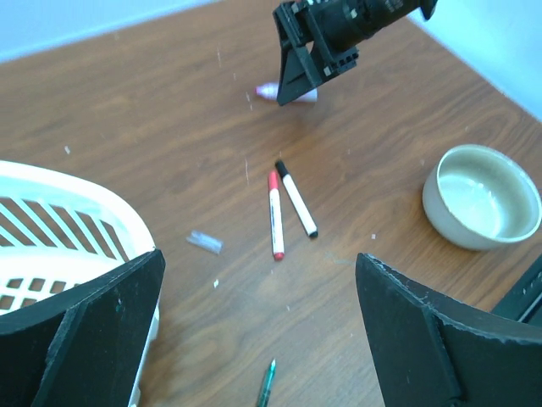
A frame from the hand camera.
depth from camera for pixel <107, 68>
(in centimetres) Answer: 51.7 cm
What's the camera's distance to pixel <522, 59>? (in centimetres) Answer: 63.2 cm
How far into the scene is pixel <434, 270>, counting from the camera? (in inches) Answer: 16.9 in
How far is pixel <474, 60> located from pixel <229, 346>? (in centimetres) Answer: 74.7 cm
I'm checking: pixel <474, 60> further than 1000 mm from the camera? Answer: No
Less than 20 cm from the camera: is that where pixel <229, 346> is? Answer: No
